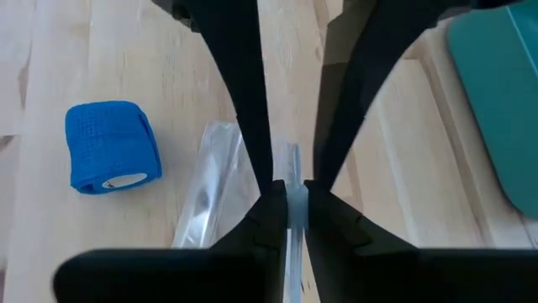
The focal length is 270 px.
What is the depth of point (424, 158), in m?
0.267
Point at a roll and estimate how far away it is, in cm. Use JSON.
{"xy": [109, 134], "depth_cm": 17.4}
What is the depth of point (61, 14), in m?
0.244
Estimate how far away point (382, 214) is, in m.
0.243
